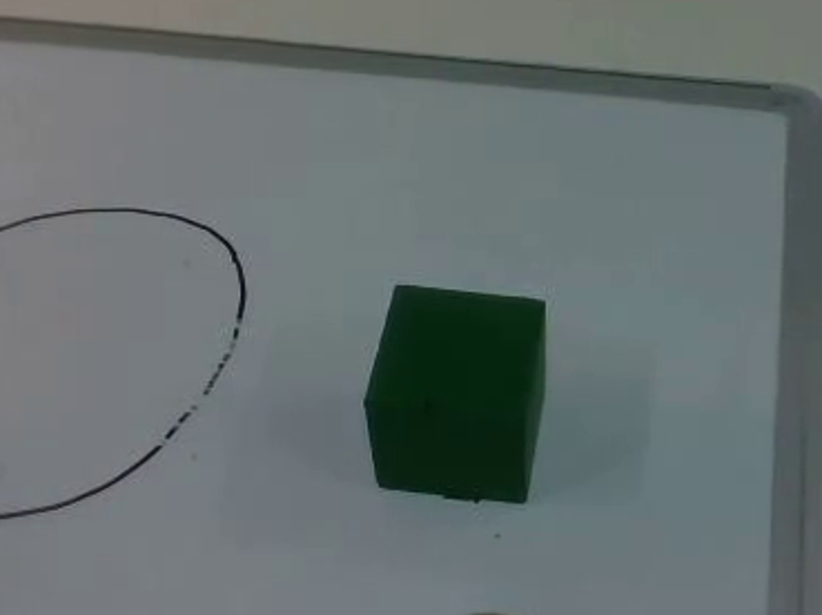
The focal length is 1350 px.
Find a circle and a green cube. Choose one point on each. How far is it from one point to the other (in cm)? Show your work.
Circle: pixel (61, 357), depth ≈ 48.2 cm
Green cube: pixel (455, 395), depth ≈ 41.2 cm
Offset across the image ≈ 14.6 cm
Depth offset = 48.2 − 41.2 = 7.0 cm
Total distance = √(offset across the image² + depth offset²) = √(14.6² + 7.0²) = 16.2 cm
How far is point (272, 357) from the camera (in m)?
0.483
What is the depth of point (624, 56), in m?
0.604
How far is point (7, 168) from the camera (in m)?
0.545
